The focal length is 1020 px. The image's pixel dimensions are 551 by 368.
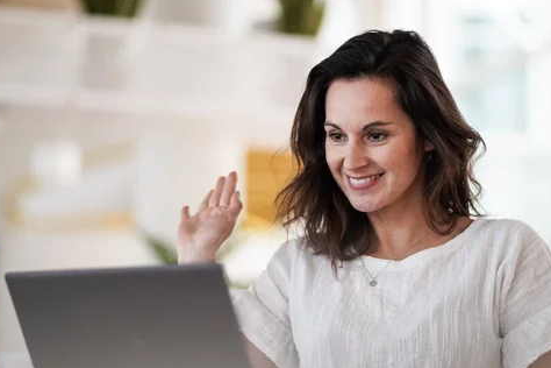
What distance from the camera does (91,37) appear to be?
5.76 metres

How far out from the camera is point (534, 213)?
598cm

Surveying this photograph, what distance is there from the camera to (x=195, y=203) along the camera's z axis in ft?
19.6

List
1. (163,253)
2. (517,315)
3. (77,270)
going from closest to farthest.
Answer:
(77,270), (517,315), (163,253)

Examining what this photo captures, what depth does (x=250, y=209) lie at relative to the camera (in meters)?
7.13

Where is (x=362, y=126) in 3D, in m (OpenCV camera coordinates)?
(0.17, -0.11, 1.99)

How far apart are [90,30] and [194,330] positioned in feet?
15.1

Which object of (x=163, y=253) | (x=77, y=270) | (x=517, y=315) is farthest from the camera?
(x=163, y=253)

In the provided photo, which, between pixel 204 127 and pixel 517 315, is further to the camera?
pixel 204 127

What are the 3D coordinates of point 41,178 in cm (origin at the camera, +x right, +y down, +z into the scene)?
(-206, -5, 894)

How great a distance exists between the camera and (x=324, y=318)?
2.08 meters

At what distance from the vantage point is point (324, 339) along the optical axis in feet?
6.74

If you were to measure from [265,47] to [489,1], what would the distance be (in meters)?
1.46

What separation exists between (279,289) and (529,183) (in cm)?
410

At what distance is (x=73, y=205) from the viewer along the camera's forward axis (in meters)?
9.25

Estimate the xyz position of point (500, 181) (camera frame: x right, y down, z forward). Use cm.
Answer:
(139, -2, 631)

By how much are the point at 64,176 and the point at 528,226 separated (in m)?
6.68

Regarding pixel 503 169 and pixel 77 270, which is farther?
pixel 503 169

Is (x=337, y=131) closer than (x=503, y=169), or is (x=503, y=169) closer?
(x=337, y=131)

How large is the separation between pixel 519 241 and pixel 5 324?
4437mm

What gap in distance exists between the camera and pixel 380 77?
2019 millimetres

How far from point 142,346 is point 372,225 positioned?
865 millimetres

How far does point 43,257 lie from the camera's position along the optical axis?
596cm
